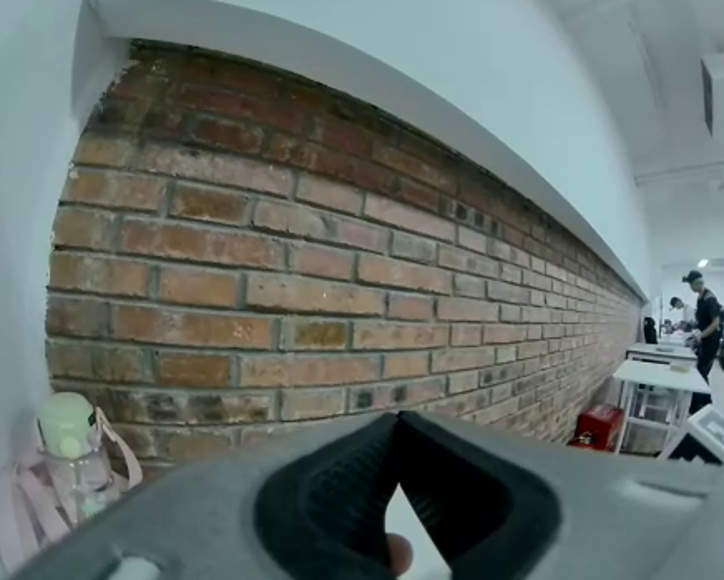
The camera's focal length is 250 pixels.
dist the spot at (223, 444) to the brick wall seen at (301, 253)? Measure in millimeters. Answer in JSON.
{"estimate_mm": 317}
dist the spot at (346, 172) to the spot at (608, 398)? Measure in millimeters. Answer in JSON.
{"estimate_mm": 2669}
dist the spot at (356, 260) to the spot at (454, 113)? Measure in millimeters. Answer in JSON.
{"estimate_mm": 309}
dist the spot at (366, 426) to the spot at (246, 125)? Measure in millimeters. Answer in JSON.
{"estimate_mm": 440}
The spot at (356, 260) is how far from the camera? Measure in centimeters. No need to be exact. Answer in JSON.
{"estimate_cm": 43}
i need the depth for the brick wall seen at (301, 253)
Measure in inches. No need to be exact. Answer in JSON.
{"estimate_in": 15}
